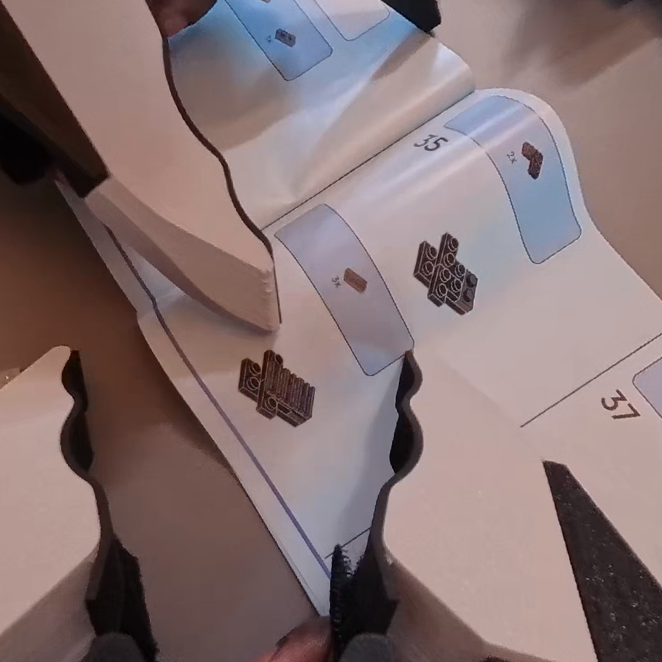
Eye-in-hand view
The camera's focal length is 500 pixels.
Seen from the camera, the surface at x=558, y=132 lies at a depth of 160 mm.
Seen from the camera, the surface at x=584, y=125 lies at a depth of 172 mm.
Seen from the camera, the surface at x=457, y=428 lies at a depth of 100 mm.
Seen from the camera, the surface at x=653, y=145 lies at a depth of 171 mm.
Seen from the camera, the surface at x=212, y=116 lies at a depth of 167 mm.
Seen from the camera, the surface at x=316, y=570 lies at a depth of 134 mm.
